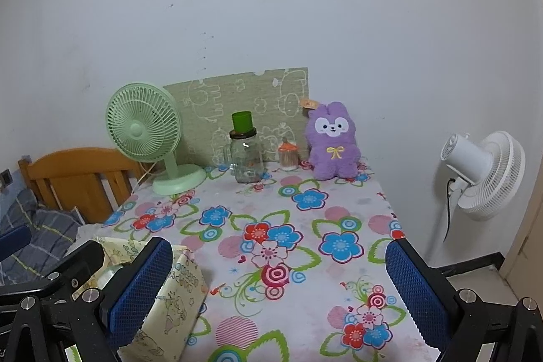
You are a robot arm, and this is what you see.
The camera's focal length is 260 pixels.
Camera directions only: what left/right, up/down and forward/back move takes the purple plush rabbit at pixel [334, 143] to the yellow patterned fabric box at pixel [174, 311]? (in cm) -> Left 27.1cm / down 23.4cm / back 39.8cm
Do you think the purple plush rabbit is narrow enough for the gripper fingers if they open to 7cm? (Y/N) -> N
